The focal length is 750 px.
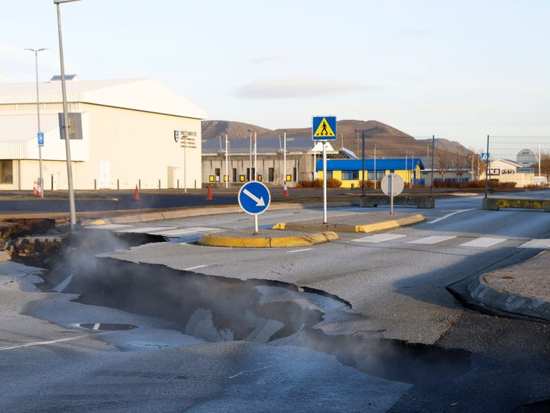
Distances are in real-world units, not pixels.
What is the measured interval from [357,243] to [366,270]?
459 cm

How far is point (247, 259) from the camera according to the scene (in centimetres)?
1342

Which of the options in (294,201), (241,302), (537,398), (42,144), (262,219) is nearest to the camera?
(537,398)

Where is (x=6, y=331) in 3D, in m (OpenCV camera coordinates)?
(-2.86, 1.33, 7.97)

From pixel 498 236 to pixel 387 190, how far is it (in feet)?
18.0

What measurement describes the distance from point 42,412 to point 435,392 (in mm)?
2764

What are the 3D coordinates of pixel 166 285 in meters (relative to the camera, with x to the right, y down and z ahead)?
(-1.61, 1.18, 11.10)

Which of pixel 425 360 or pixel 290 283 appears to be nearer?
pixel 425 360

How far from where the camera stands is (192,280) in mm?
11223

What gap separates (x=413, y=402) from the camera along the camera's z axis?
517 cm

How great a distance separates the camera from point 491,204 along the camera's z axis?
3053 cm

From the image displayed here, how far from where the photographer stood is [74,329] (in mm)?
8242

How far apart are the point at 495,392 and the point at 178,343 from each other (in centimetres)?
347

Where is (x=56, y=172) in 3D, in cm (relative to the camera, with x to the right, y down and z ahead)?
(-1982, -305, 6781)

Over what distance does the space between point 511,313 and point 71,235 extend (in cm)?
1233

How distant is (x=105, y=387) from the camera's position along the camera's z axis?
5669 millimetres

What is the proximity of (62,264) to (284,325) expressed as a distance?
23.2 feet

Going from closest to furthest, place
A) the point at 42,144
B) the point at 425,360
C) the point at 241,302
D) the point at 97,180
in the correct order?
the point at 425,360 → the point at 241,302 → the point at 42,144 → the point at 97,180

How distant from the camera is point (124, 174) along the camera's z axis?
250ft

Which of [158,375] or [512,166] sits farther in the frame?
[512,166]

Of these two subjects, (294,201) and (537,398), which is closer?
(537,398)

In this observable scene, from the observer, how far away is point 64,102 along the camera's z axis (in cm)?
2317

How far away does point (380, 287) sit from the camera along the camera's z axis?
10164mm
